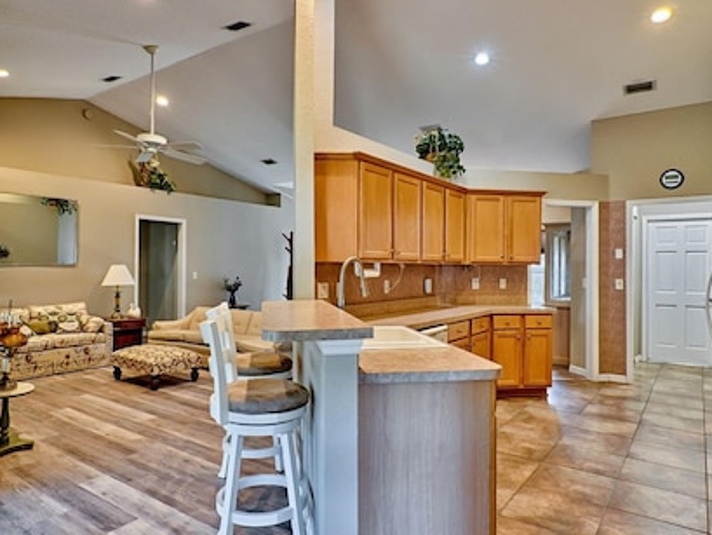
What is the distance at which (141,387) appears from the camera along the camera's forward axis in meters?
5.20

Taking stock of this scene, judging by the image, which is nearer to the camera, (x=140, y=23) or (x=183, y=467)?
(x=183, y=467)

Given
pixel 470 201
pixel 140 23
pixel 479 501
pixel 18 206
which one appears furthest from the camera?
pixel 18 206

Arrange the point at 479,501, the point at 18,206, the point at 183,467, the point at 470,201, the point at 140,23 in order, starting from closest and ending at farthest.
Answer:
1. the point at 479,501
2. the point at 183,467
3. the point at 140,23
4. the point at 470,201
5. the point at 18,206

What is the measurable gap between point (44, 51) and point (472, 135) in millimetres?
4822

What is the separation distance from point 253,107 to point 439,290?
3512 millimetres

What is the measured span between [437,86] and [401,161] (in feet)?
5.42

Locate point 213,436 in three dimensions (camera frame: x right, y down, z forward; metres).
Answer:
(-1.08, 1.27, 3.74)

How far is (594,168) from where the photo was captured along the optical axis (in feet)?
19.2

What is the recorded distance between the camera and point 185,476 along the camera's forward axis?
2.99 metres

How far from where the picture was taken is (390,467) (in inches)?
75.9

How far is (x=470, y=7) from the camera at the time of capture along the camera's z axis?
4.28 metres

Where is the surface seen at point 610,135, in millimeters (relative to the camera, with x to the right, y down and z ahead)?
(2816, -1477, 5763)

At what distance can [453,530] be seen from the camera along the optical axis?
6.48 ft

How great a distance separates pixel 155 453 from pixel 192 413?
97cm

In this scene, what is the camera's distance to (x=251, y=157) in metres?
8.38

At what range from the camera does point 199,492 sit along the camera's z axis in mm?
2792

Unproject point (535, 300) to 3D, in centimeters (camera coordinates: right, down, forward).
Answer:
(234, 43, 676)

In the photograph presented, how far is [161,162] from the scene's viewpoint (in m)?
7.96

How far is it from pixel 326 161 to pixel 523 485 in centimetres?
235

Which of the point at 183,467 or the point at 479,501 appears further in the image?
the point at 183,467

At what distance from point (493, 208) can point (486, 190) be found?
0.64 ft

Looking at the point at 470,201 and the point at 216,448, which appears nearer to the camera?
the point at 216,448
